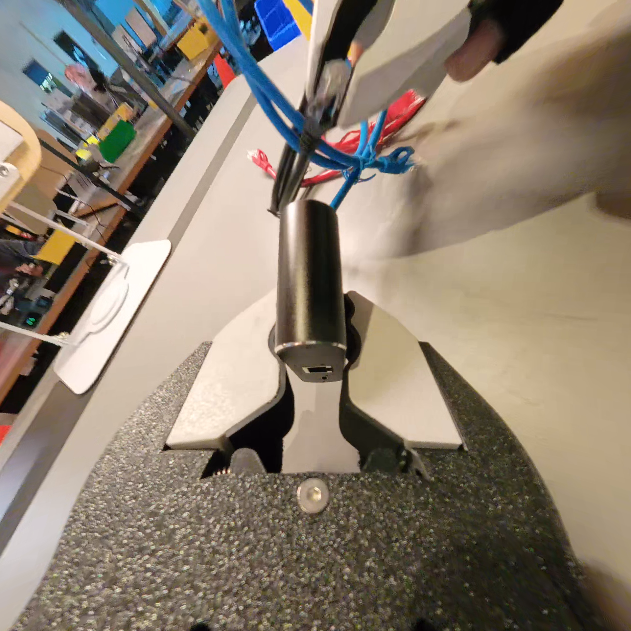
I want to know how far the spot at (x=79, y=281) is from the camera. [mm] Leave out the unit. 1243
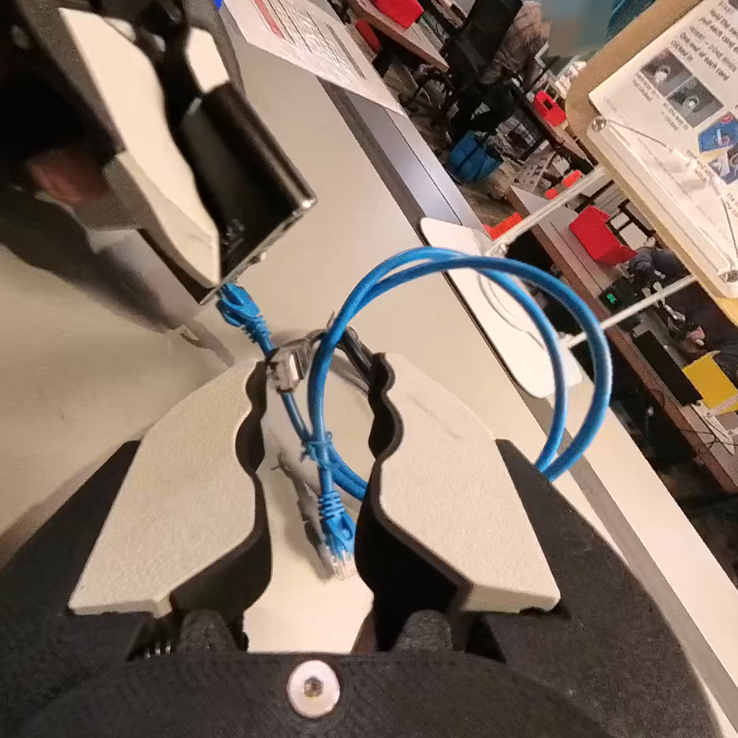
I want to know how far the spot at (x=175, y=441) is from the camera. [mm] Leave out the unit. 88
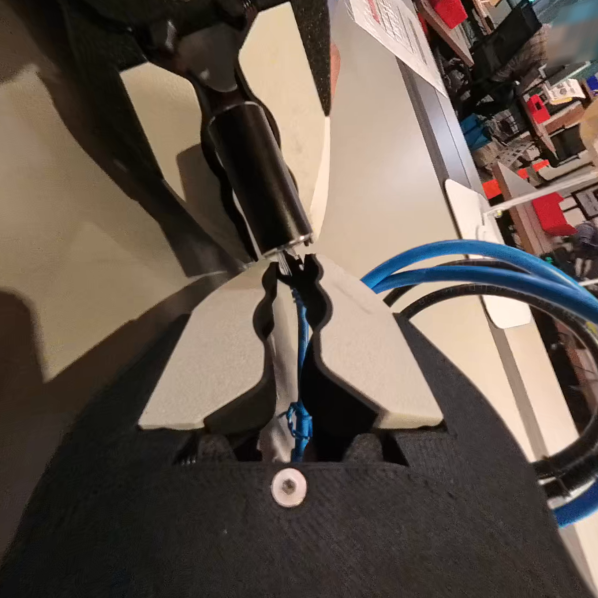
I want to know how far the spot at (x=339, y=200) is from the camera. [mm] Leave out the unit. 261
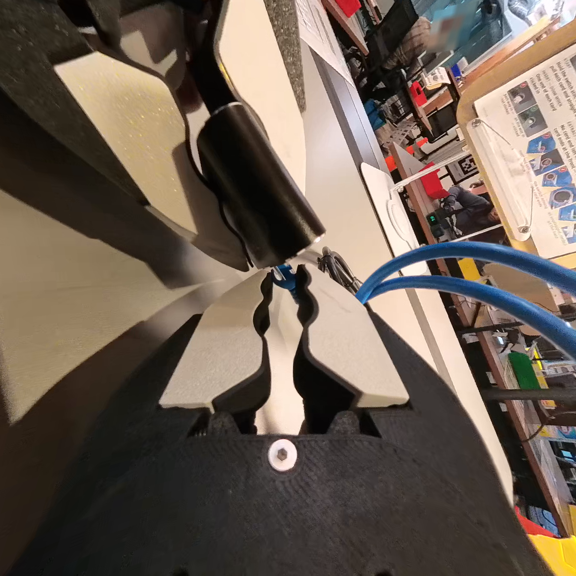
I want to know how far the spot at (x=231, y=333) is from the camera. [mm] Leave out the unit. 86
